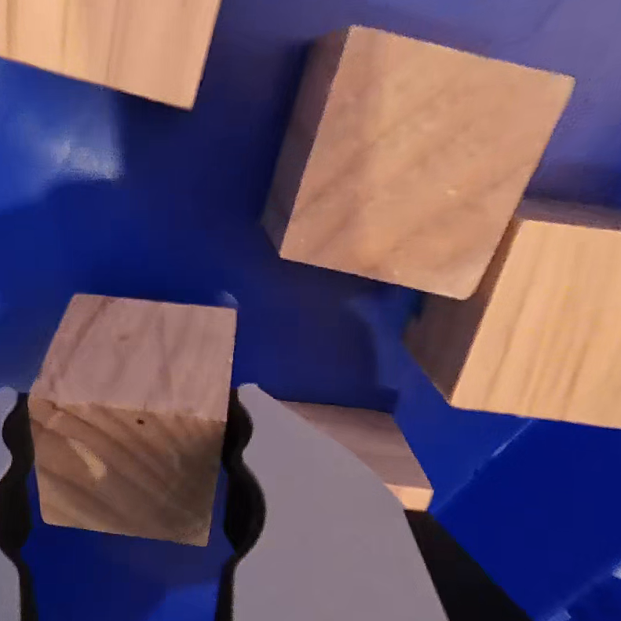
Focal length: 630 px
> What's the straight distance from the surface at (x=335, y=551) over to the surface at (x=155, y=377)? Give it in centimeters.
5.2
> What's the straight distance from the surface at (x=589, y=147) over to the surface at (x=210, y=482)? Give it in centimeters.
11.5
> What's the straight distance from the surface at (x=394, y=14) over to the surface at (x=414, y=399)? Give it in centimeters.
9.3
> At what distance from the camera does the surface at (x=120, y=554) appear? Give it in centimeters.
19.1
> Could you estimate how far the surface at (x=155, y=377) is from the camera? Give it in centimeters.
12.1
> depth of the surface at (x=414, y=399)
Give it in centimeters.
18.9
